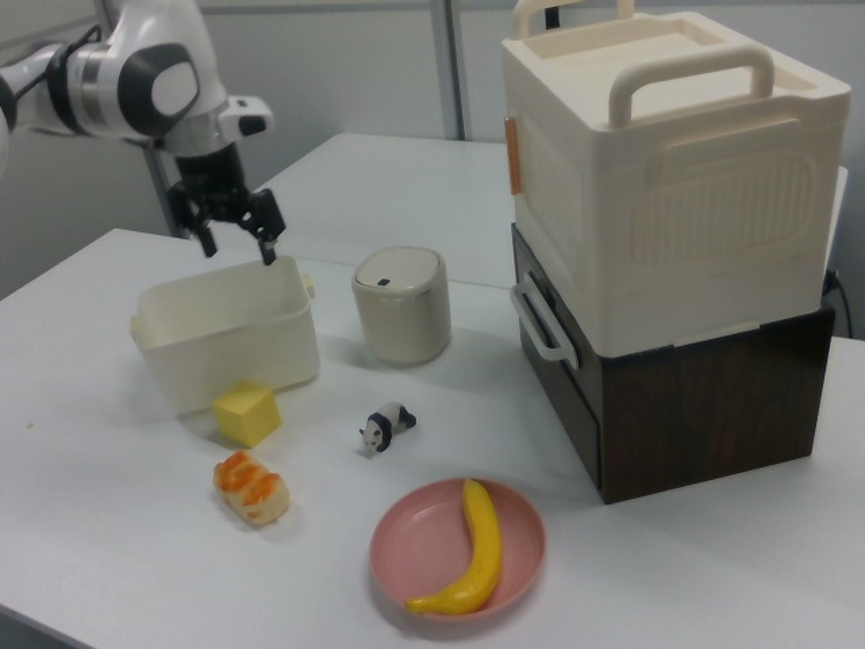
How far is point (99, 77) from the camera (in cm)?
81.5
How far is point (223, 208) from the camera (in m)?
1.017
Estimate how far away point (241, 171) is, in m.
1.008
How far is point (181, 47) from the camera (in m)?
0.869
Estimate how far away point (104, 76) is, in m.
0.813
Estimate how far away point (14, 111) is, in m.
0.819
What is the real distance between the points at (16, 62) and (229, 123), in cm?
22.3
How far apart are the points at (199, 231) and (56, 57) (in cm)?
28.8
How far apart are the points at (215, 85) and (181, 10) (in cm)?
9.2
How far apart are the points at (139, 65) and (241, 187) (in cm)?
21.9
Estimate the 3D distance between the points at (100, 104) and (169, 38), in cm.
10.4
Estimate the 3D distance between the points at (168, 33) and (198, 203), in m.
0.237
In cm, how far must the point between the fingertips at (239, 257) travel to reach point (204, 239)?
5.1
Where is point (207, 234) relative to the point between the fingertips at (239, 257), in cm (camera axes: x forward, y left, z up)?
-0.1, 4.3, 3.0
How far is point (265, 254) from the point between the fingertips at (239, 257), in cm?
5.3
